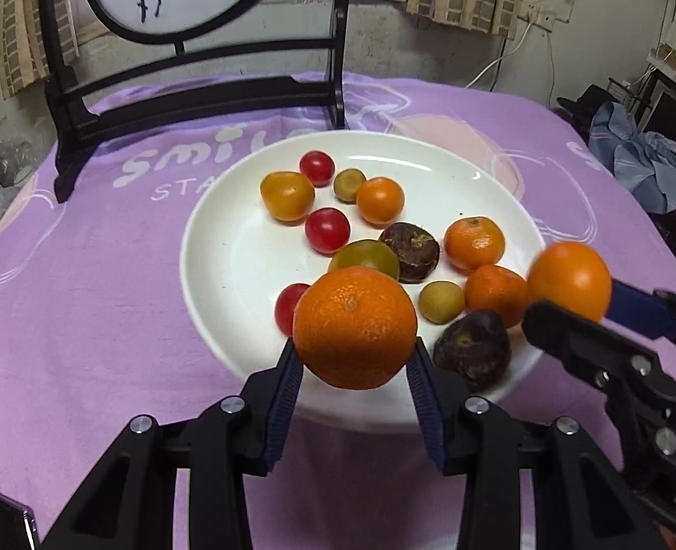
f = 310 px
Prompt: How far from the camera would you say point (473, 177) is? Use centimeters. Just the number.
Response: 25.3

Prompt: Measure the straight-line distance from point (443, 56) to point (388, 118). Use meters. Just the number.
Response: 0.756

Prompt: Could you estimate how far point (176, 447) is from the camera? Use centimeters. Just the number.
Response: 6.6

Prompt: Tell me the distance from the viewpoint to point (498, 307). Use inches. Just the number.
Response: 6.3

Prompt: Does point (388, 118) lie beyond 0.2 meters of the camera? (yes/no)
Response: yes

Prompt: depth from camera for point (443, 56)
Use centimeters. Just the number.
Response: 80.0

